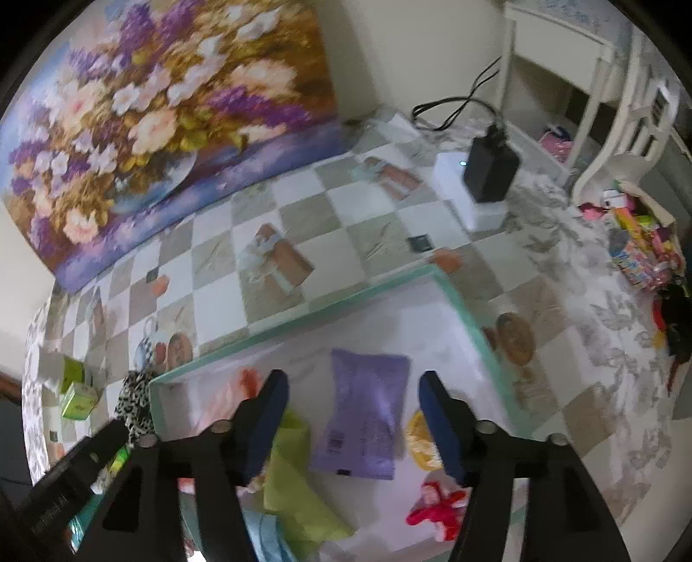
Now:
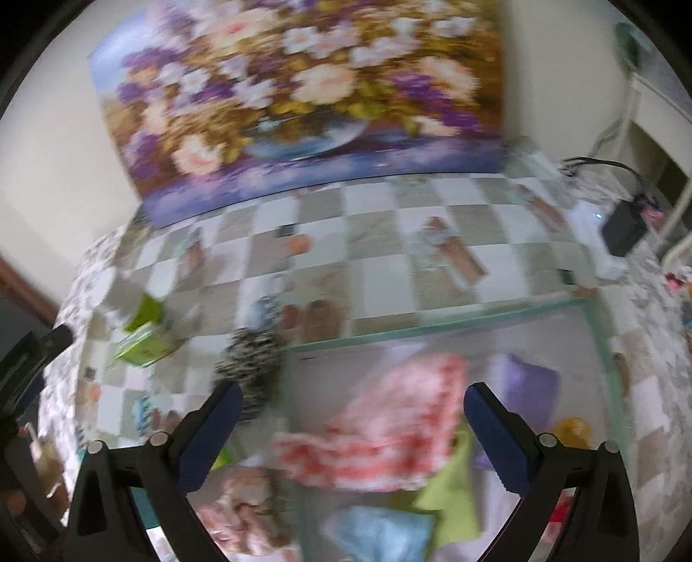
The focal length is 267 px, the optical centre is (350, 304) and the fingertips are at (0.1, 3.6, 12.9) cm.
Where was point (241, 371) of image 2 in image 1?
[125, 408]
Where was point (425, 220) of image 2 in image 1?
[257, 230]
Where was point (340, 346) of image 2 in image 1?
[184, 373]
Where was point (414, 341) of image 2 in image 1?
[242, 355]
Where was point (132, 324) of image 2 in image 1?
[62, 387]
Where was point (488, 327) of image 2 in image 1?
[312, 325]
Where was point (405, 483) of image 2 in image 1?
[247, 487]
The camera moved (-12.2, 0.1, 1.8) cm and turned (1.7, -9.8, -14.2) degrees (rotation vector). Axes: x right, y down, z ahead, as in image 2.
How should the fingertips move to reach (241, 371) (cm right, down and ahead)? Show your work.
Same point in image 1: (125, 408)
Lens distortion: too large to triangulate
Depth ≈ 20.1 cm
Right of the camera ≈ -9.0 cm
Down from the camera ≈ 5.5 cm
From the fingertips = (right, down, depth) − fingertips = (-9.0, 5.5, 20.1) − (0.1, 3.6, 12.9) = (-9.1, 1.9, 7.2) cm
Would closing now pinch that exact spot? no
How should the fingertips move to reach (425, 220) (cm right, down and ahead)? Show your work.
Same point in image 1: (257, 230)
Lens distortion: too large to triangulate
Depth ≈ 29.0 cm
Right of the camera ≈ 8.7 cm
Down from the camera ≈ -9.8 cm
From the fingertips = (right, down, depth) − fingertips = (8.7, -9.8, 29.0) − (0.1, 3.6, 12.9) = (8.6, -13.4, 16.1) cm
Would closing now pinch that exact spot? no
